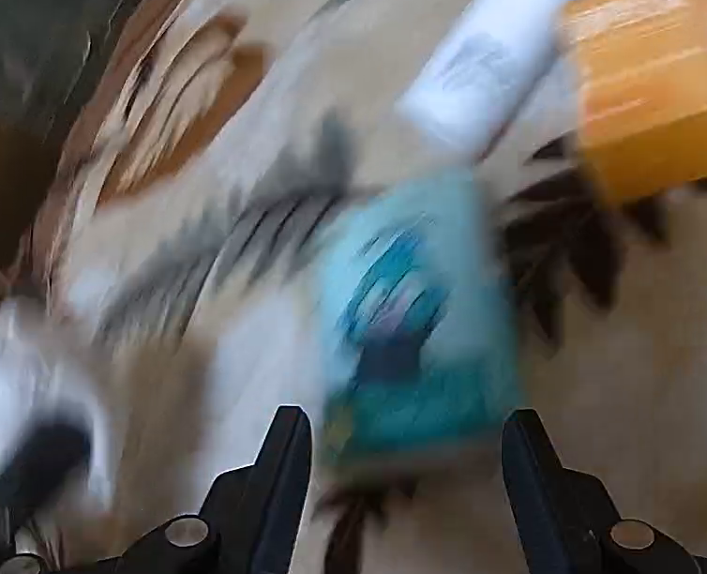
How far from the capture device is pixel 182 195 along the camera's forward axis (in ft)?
0.942

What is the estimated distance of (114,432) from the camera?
0.159m

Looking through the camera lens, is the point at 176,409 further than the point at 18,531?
Yes

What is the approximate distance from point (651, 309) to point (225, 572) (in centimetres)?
10.6

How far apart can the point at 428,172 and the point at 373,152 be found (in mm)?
22

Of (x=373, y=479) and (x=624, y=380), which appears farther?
(x=373, y=479)

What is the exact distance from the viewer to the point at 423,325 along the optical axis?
137 millimetres

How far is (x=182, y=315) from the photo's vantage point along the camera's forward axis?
0.809 feet

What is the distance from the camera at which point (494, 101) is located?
0.153 meters

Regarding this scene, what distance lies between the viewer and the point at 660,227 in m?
0.127

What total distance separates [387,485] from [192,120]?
23.6 centimetres

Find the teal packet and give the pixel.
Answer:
[413,321]

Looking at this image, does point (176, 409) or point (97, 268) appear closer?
point (176, 409)

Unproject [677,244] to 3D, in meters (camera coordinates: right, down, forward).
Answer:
(0.077, -0.010, 0.123)

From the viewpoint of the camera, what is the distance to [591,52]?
0.411ft

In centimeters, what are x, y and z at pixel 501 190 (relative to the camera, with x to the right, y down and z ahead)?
(4.2, -2.8, 16.1)

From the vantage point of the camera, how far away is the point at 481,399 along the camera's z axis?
0.419ft

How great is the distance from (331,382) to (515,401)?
1.84 inches
